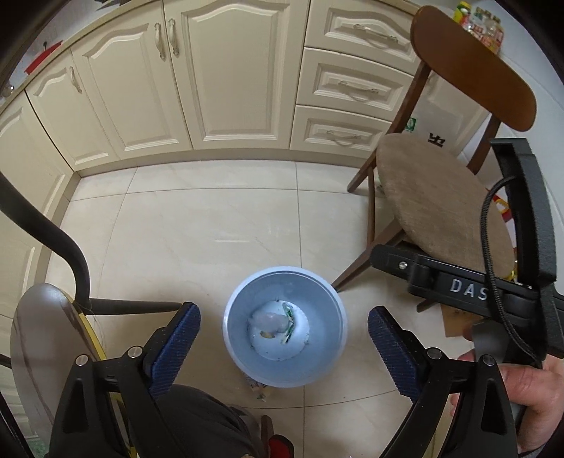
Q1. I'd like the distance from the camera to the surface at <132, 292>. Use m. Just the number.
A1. 0.66

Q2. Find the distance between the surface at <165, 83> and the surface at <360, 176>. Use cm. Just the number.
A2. 76

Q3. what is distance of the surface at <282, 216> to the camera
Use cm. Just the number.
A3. 82

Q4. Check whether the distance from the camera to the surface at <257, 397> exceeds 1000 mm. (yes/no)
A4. no

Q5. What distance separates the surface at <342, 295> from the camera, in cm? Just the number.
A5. 73

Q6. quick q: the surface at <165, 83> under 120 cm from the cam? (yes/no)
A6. yes

